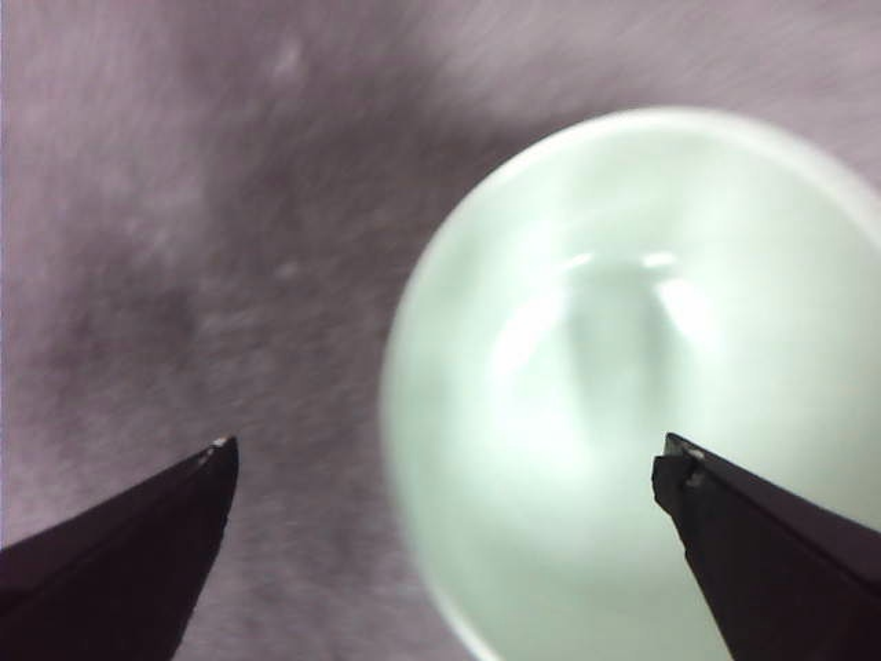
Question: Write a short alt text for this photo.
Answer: A shiny pale green dish sits on a fuzzy purplish-grey surface between two dark gripper fingers.

Question: How far in the gripper's pointing direction does the lone bowl near [647, 387] lie beyond the fingertips? Use cm.
Answer: ~7.2 cm.

Question: does the gripper's pointing line pass within 4.7 cm of the lone bowl near [647, 387]
Answer: No.

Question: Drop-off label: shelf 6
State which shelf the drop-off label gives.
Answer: Shelf 6

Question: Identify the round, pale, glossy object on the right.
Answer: It looks like a pale green bowl or dish.

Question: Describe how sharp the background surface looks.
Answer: Blurry and soft

